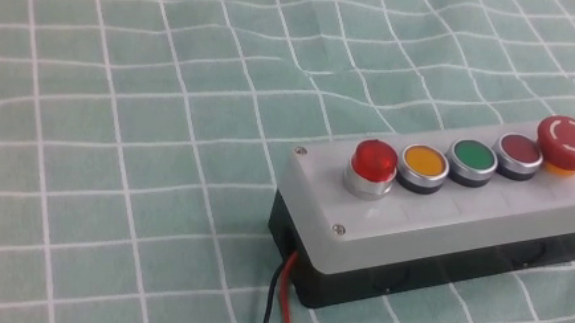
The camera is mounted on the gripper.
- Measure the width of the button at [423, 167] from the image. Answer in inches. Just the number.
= 1
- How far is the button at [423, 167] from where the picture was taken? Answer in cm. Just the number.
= 45
